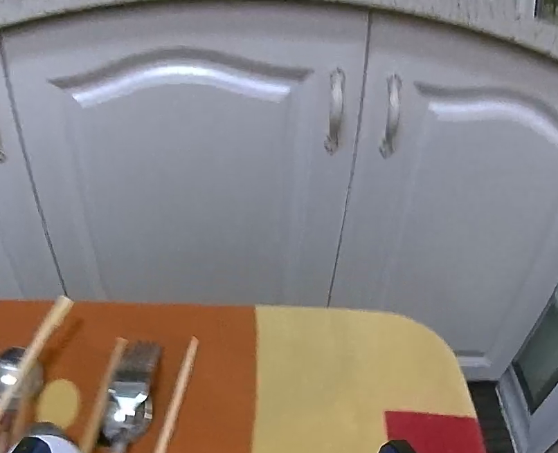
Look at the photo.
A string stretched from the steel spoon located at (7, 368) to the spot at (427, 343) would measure 0.30m.
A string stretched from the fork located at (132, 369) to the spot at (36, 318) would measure 0.11m.
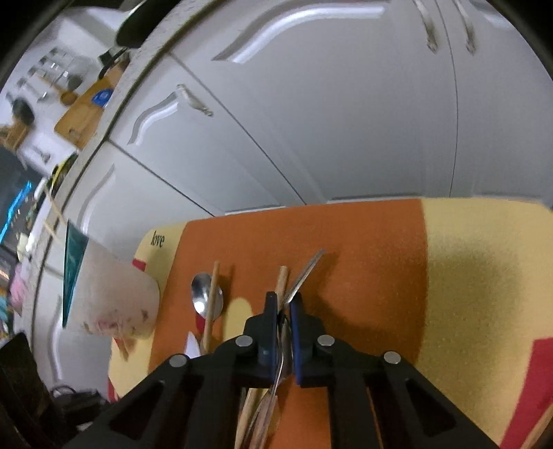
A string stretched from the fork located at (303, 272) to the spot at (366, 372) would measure 0.08m.
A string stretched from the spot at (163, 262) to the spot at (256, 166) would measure 0.39m.
